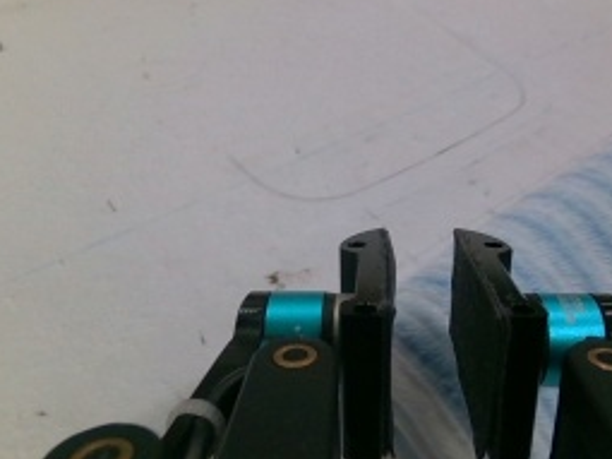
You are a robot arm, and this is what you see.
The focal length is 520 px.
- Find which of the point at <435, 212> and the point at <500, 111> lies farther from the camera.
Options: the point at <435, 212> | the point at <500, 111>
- the point at <500, 111>
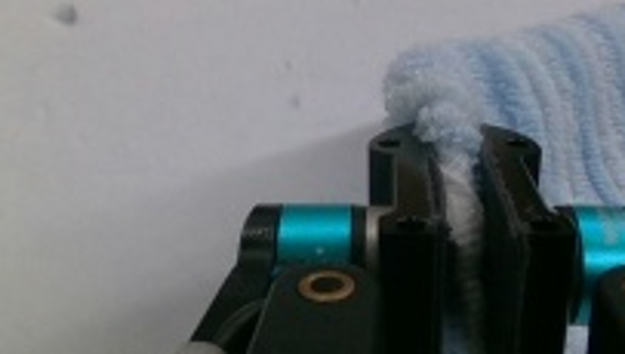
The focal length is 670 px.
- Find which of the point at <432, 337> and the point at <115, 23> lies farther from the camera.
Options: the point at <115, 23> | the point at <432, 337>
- the point at <115, 23>
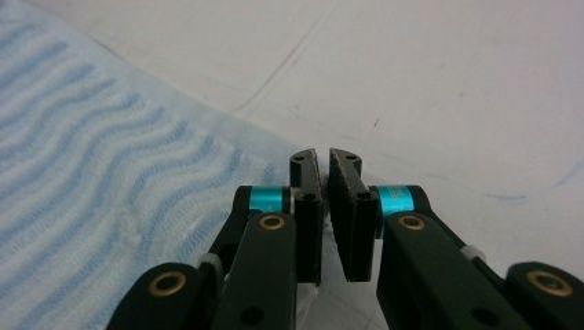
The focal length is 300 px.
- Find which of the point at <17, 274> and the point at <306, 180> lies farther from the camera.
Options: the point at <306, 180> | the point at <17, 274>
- the point at <17, 274>
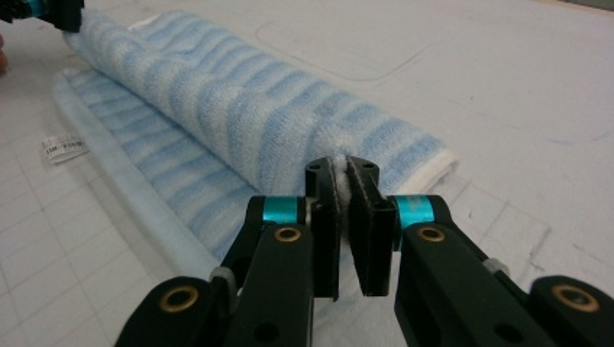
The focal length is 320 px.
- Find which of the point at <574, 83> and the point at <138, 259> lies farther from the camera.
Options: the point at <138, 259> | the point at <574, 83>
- the point at <574, 83>
